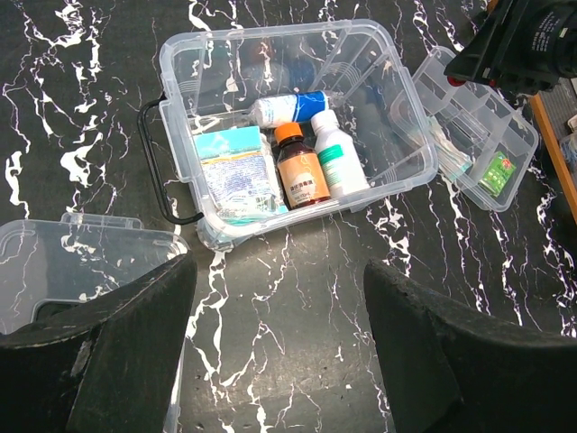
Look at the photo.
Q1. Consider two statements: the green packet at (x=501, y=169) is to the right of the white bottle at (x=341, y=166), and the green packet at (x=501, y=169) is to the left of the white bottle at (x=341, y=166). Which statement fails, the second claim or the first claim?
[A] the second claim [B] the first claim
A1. A

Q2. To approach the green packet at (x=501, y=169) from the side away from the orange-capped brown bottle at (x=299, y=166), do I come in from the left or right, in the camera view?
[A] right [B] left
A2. A

